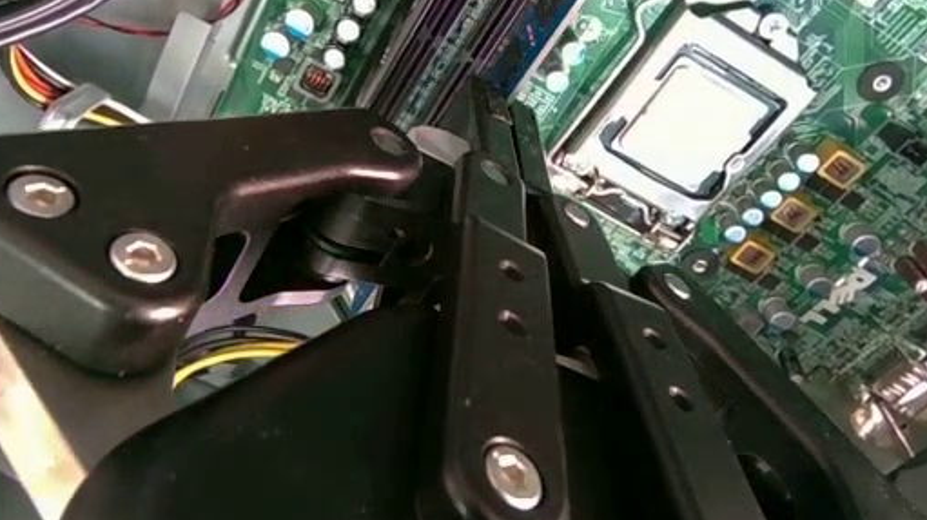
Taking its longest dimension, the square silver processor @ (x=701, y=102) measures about 71 millimetres.
